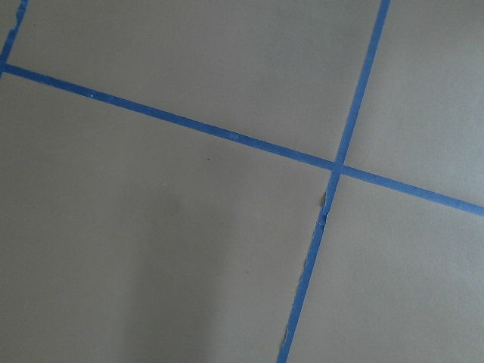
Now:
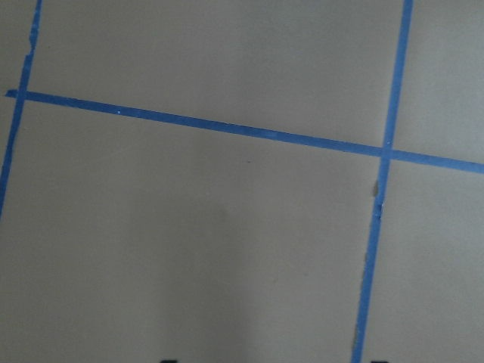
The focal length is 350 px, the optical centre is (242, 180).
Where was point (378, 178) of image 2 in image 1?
[327, 190]
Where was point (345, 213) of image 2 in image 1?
[292, 219]
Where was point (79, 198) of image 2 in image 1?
[42, 172]
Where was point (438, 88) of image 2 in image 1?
[393, 114]
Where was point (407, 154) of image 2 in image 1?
[357, 172]
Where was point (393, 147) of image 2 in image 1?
[344, 163]
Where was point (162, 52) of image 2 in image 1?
[141, 45]
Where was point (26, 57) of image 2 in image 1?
[11, 31]
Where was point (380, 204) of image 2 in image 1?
[325, 215]
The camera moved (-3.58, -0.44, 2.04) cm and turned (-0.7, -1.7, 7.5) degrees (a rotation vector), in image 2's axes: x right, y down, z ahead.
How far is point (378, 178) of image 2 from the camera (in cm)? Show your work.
Match in image 1: (327, 190)
Lens distortion: small
Corrected for the turn = (327, 190) rotated by (0.7, 1.7, -7.5) degrees = (338, 174)
Disparity in x = 338 - 378 = -40 px
Pixels from centre = 338 - 242 = 96 px
Depth = (focal length · move right - pixels from centre · move ahead) / disparity = (350 · (-3.58) - 96 · 2.04) / (-40) = (-1253 - 195.84) / (-40) = -1448.84 / (-40) = 36.2 cm
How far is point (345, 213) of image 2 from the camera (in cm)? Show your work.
Match in image 1: (292, 219)
Lens distortion: small
Corrected for the turn = (292, 219) rotated by (0.7, 1.7, -7.5) degrees = (307, 207)
Disparity in x = 307 - 345 = -38 px
Pixels from centre = 307 - 242 = 65 px
Depth = (focal length · move right - pixels from centre · move ahead) / disparity = (350 · (-3.58) - 65 · 2.04) / (-38) = (-1253 - 132.6) / (-38) = -1385.6 / (-38) = 36.5 cm
